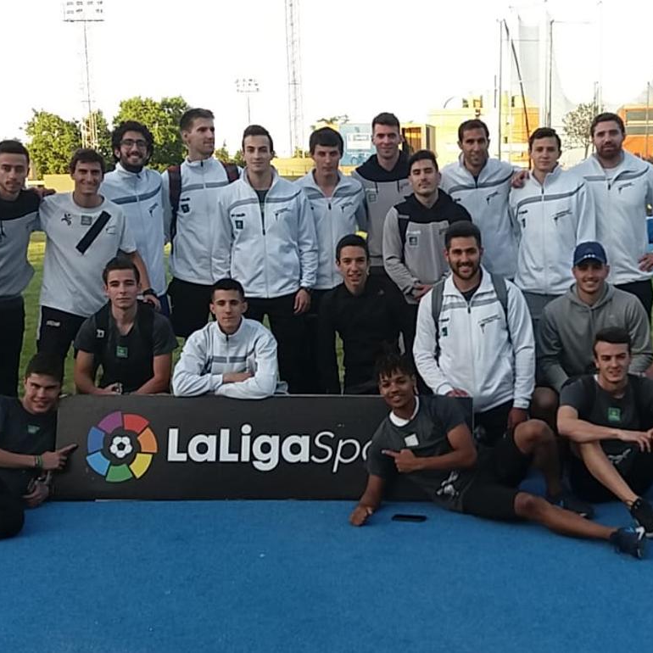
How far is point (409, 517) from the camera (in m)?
5.297
